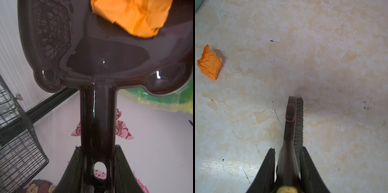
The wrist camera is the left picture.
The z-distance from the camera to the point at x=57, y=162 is 0.26 m.
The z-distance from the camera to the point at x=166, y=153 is 0.27 m.
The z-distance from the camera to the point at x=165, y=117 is 0.35 m.
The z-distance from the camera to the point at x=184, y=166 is 0.25 m.
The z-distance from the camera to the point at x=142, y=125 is 0.33 m.
